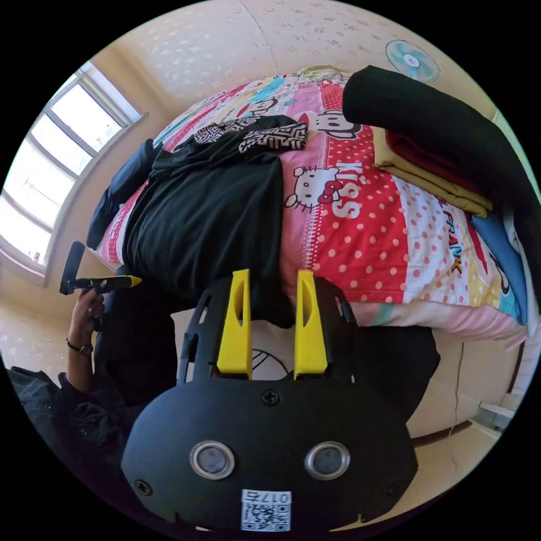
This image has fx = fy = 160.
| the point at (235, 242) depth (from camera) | 0.256 metres |
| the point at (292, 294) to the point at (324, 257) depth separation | 0.034 metres |
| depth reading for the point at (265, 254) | 0.247 metres |
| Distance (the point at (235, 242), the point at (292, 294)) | 0.127 metres |
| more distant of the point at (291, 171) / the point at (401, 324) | The point at (291, 171) |
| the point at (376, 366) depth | 0.208 metres |
